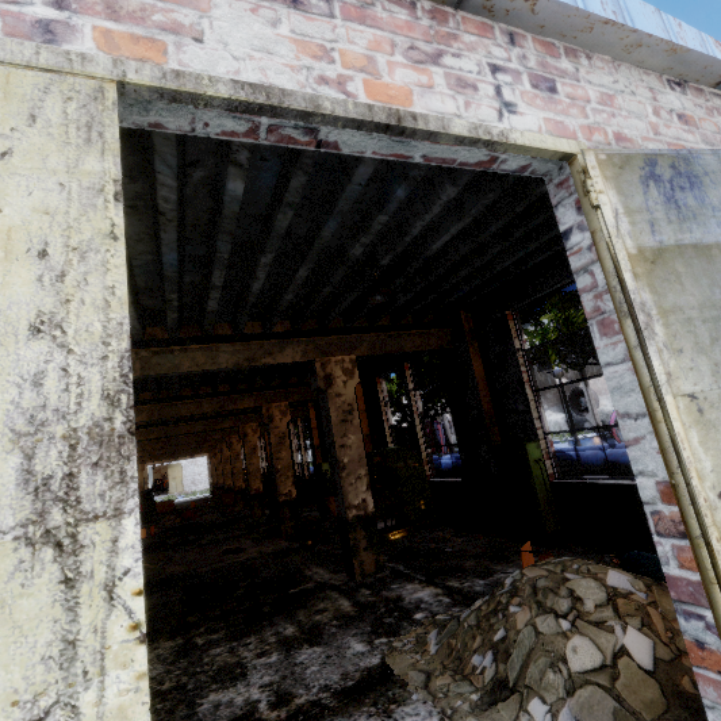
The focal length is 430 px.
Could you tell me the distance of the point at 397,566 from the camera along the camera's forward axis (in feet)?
26.3

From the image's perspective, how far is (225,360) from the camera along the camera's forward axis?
25.3 feet

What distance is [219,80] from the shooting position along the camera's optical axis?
6.44 feet

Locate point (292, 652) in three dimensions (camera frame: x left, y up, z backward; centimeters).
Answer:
(79, -345, -534)

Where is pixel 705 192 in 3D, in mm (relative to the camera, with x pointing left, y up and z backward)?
(-2451, 1196, -2951)

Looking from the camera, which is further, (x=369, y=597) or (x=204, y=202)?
(x=369, y=597)

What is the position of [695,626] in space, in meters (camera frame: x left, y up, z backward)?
(-1.93, -1.52, -2.51)

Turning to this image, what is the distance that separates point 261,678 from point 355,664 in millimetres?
1032

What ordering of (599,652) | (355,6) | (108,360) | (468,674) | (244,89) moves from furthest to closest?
(468,674) → (599,652) → (355,6) → (244,89) → (108,360)

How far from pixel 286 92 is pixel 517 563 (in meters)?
7.17

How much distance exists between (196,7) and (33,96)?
2.99 ft

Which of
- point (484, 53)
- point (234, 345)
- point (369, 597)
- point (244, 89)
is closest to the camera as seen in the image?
point (244, 89)

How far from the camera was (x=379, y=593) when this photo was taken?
6.78 meters

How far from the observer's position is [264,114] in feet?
6.86

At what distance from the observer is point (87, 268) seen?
158cm

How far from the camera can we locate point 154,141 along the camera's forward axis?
118 inches

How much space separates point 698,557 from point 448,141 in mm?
2781

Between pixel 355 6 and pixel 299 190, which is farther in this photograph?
pixel 299 190

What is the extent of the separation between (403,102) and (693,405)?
245 centimetres

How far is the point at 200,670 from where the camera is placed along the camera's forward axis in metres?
5.36

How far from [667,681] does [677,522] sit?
1.77 metres

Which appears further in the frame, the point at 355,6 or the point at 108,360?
the point at 355,6

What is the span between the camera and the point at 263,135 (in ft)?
7.44
